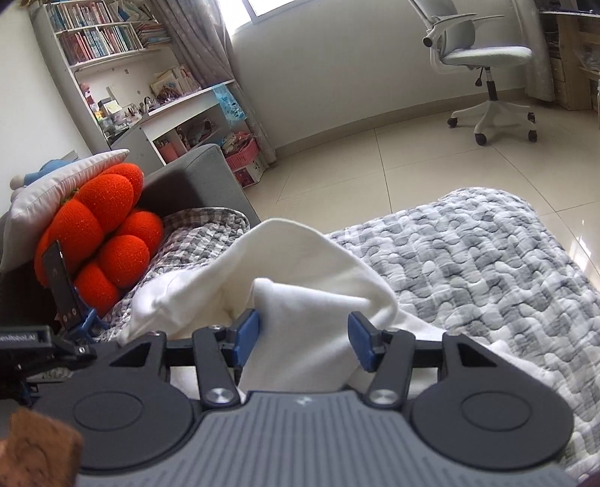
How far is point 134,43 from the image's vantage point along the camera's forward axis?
1.148 m

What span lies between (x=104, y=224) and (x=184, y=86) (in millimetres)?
1540

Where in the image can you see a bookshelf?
[113,56]

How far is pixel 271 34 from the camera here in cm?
148.1

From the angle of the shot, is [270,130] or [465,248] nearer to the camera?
[465,248]

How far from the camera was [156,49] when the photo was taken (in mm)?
1367

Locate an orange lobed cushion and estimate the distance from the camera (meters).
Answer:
(105,232), 0.478 meters

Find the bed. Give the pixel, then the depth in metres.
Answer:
(488,262), 0.205 metres

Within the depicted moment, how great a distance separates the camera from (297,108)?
181.8 centimetres

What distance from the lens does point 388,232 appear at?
301 millimetres

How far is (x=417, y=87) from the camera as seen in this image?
156.1cm

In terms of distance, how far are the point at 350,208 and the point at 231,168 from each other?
100.5 cm

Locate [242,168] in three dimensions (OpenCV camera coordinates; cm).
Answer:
(-40.4, -54.1, 180.9)

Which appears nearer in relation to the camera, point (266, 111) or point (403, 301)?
point (403, 301)

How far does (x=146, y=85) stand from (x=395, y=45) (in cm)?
169.1

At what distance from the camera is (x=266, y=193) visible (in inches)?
65.32

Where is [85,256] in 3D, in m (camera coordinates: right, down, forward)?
(-0.440, 0.016, 0.443)

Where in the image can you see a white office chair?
[488,56]

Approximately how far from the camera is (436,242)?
0.250 m

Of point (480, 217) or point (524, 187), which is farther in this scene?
point (524, 187)

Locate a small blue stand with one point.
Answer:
(60, 285)

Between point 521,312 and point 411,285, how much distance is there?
0.331 feet
